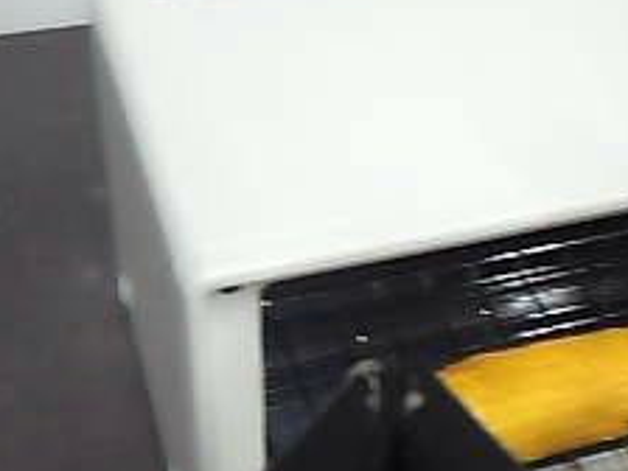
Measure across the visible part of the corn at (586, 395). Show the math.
Real size ≈ 4.2 cm
Opposite edges: (574, 337), (596, 444)
Size in the image = sqrt((596 - 574)^2 + (444 - 337)^2) = 109 px
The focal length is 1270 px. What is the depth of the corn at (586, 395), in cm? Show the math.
Depth = focal length * real size / size in the image = 1270 * 4.2 / 109 = 48.9 cm
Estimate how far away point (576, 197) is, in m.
0.427
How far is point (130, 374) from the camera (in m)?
0.629
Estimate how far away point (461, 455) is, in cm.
10.5
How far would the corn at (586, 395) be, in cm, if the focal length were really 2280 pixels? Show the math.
Depth = focal length * real size / size in the image = 2280 * 4.2 / 109 = 87.9 cm
